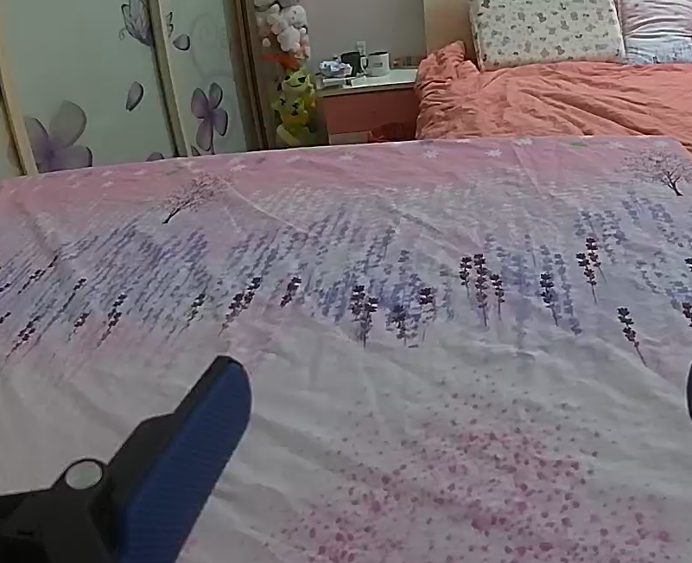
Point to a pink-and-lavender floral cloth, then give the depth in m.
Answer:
(389,310), 0.387 m

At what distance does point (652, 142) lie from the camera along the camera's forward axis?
1.890 feet

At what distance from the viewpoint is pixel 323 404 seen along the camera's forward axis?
1.054ft

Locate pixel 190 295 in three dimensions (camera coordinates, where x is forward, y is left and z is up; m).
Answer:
(0.447, 0.135, -0.014)

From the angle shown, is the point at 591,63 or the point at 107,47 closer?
the point at 107,47

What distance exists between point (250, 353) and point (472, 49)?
84.22 inches

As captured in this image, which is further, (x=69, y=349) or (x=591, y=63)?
(x=591, y=63)

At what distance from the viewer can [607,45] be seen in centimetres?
188.3

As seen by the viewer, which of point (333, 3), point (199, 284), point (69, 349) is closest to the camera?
point (69, 349)

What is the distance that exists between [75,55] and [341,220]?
115.7cm

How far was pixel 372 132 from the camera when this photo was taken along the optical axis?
2.175 metres

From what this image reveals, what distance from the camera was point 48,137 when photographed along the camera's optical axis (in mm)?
1155

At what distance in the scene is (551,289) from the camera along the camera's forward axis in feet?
1.225

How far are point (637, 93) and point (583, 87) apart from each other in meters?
0.205

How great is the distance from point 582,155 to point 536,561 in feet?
1.624

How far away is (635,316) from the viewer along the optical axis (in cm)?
32.8

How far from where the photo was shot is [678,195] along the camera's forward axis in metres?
0.452

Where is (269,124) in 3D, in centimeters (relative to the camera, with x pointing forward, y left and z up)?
(253.5, 39.9, 75.2)
